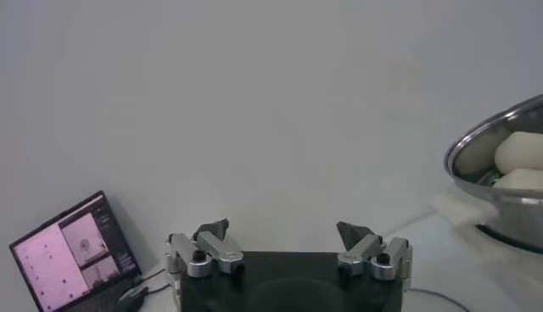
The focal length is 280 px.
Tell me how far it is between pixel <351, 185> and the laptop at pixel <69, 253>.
799 mm

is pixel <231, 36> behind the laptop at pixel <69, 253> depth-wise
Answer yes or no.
no

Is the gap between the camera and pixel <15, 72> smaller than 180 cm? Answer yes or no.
yes

